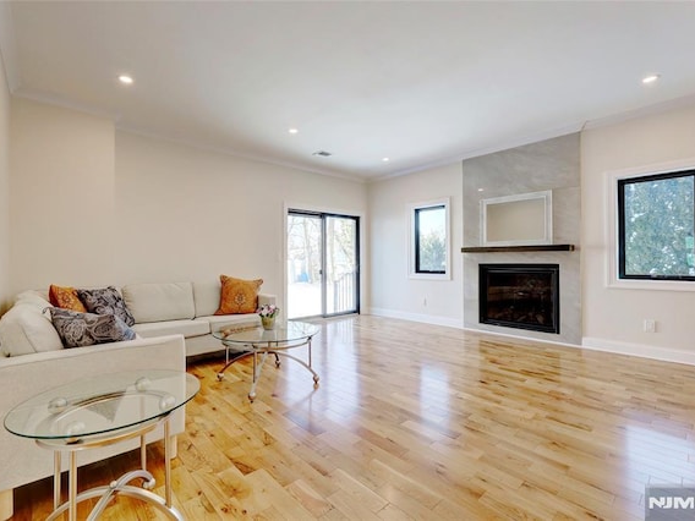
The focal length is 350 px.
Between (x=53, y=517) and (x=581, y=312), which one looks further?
(x=581, y=312)

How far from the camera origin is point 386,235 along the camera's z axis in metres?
6.88

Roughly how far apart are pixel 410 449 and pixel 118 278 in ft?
12.2

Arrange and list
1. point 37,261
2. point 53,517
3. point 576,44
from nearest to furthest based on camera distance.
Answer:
point 53,517 → point 576,44 → point 37,261

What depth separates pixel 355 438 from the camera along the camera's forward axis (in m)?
2.21

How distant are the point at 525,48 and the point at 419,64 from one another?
0.80 metres

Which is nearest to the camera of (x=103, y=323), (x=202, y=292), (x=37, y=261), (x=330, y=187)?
(x=103, y=323)

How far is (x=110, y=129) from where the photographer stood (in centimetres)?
374

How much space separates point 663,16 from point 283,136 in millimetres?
3617

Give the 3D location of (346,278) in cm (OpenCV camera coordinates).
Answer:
(-3, 35, 696)

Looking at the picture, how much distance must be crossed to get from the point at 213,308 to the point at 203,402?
186cm

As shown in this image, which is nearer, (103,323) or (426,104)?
(103,323)

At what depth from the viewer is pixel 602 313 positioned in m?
4.43

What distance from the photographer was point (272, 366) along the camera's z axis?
12.0 ft

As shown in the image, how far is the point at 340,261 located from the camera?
269 inches

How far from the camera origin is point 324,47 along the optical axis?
267 centimetres

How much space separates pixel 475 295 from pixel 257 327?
3.50 meters

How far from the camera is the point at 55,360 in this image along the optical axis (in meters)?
1.62

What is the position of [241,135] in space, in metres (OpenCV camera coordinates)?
(-1.37, -1.61, 4.46)

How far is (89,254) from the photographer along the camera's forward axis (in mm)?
3550

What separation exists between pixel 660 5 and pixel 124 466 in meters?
4.32

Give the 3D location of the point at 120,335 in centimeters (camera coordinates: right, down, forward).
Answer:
(-129, 43, 193)

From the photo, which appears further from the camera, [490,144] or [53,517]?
[490,144]
